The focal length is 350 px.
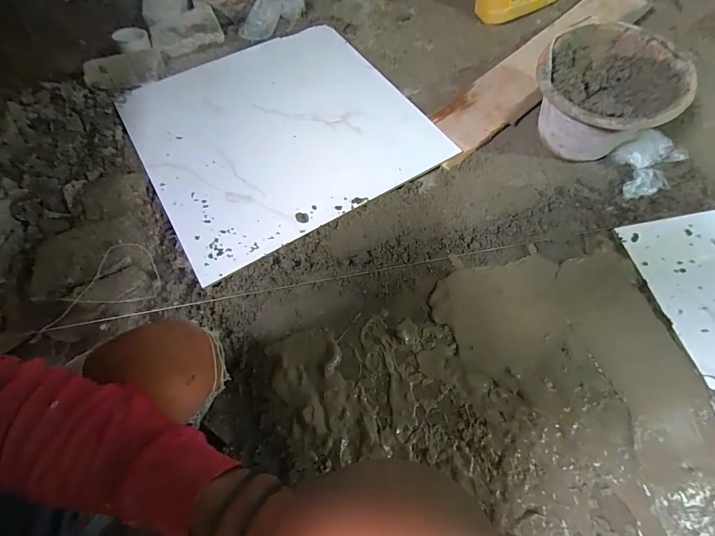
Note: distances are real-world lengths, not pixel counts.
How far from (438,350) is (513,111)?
597 millimetres

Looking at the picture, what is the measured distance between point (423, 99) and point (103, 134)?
0.765 meters

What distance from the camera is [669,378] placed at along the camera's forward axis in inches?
20.81

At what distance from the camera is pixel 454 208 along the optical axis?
0.699 metres

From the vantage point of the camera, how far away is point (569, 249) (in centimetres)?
63.1

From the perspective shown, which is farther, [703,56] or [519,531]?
[703,56]

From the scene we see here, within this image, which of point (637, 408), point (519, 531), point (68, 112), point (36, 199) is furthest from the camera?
point (68, 112)

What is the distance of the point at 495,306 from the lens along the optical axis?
0.581 m

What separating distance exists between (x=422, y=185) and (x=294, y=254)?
0.309m

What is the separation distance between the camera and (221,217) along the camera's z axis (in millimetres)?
685

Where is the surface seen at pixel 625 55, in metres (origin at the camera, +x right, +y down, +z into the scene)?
(0.522, -0.414, 0.679)

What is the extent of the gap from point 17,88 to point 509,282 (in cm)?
143.8

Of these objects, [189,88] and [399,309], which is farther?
[189,88]

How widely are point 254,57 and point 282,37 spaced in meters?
0.104

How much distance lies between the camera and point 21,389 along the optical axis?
249 millimetres

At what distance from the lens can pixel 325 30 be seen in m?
0.972

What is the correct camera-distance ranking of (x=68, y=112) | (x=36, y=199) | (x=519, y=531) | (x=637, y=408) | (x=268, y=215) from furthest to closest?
(x=68, y=112)
(x=36, y=199)
(x=268, y=215)
(x=637, y=408)
(x=519, y=531)

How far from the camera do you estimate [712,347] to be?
54.0cm

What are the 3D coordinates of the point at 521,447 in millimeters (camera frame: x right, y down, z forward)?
(232, 254, 492)

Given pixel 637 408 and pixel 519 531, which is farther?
pixel 637 408

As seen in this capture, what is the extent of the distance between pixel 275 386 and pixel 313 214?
32.6cm

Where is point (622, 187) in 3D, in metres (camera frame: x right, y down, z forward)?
(0.537, -0.163, 0.705)

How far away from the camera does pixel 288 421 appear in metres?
0.528
